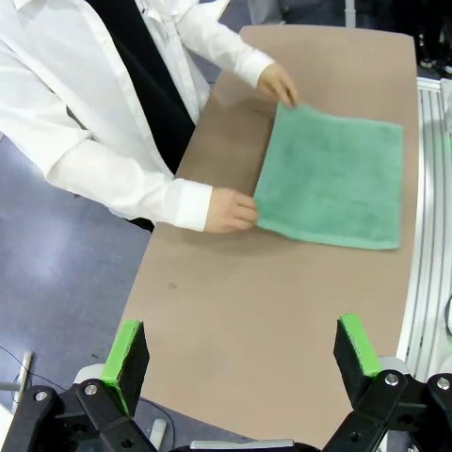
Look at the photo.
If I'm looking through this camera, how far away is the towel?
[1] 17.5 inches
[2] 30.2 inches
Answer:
[2] 30.2 inches
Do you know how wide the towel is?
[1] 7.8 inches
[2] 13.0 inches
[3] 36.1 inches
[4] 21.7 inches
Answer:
[2] 13.0 inches
